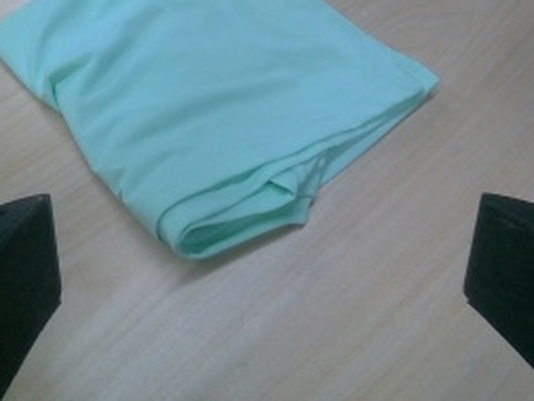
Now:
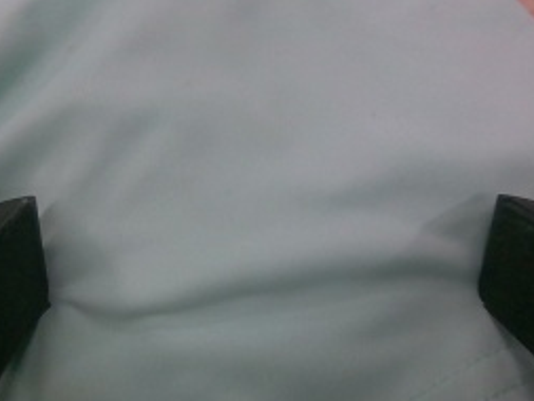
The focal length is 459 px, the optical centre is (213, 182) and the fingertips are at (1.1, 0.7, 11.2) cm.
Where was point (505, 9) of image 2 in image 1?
[314, 3]
